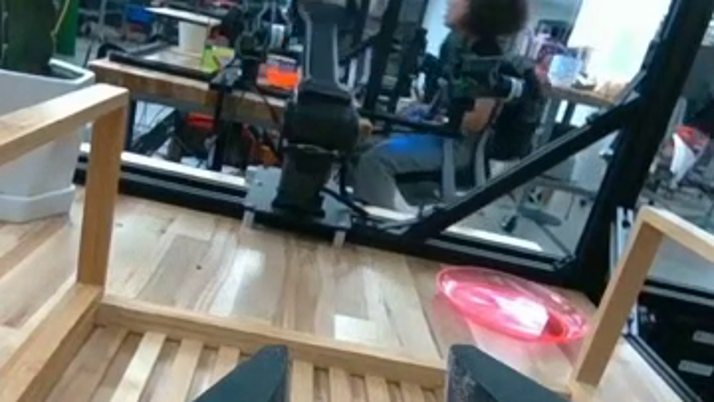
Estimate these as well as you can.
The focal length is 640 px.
- If I'm looking through this camera, how far away is point (237,339) (cm)?
- 46.9 cm.
- closer one? point (480,230) / point (12,78)
- Point (12,78) is closer to the camera.
- What's the distance from my viewpoint to point (558,143) (cm)?
- Roughly 77.9 cm from the viewpoint.
